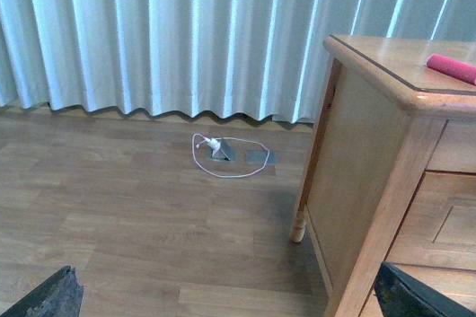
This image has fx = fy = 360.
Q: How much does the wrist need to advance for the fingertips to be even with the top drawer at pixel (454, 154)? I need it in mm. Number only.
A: 313
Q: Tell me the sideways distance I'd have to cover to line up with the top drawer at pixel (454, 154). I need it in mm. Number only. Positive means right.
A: +303
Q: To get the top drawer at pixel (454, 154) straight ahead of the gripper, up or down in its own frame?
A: down
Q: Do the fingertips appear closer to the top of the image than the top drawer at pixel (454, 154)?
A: no
